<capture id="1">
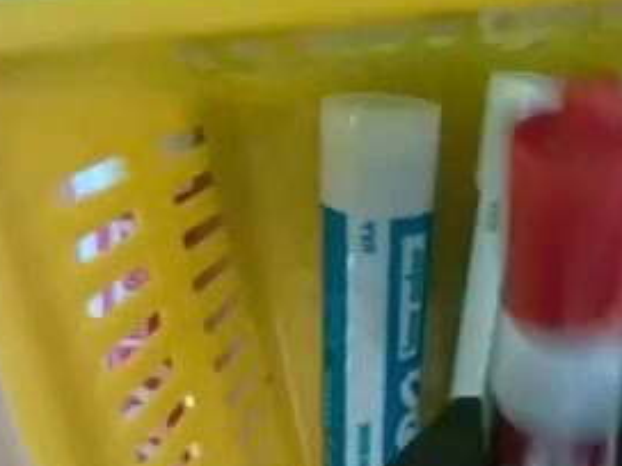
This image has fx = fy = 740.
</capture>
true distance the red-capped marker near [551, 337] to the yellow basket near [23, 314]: 5.7 cm
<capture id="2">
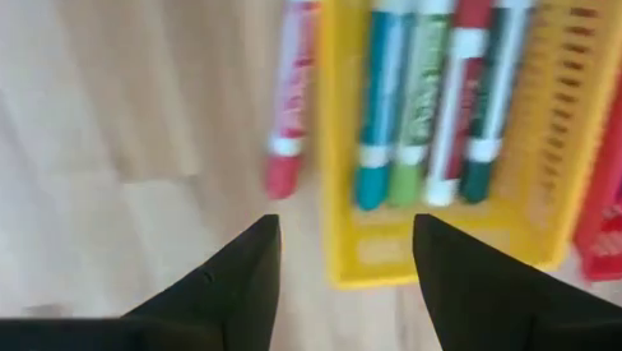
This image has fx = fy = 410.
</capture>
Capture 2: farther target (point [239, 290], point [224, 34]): point [224, 34]
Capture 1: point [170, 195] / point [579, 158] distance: 6.3 cm
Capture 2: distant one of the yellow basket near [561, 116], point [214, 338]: the yellow basket near [561, 116]
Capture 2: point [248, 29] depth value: 19.0 cm
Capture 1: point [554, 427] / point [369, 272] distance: 3.9 cm
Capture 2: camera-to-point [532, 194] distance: 20.2 cm
